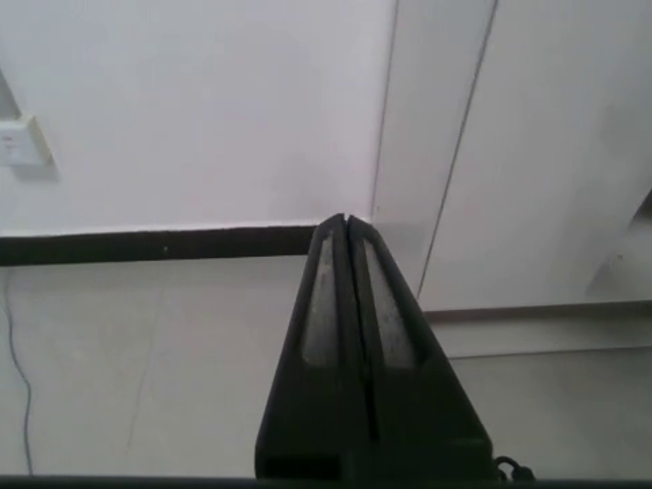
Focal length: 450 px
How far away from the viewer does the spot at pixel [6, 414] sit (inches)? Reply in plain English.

About 20.1 inches from the camera.

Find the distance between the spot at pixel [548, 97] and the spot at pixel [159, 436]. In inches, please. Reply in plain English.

approx 20.6 inches

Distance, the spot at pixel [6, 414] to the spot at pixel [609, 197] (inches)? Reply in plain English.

Best guess: 27.7 inches.

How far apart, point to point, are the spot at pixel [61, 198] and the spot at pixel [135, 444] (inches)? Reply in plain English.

13.4 inches

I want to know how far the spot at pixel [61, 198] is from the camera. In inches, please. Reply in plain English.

About 23.2 inches from the camera.

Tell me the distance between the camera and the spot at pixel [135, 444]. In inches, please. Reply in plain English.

Around 19.5 inches.

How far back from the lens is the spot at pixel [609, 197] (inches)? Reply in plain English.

16.6 inches from the camera.

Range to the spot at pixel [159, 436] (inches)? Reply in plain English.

Its depth is about 19.9 inches.

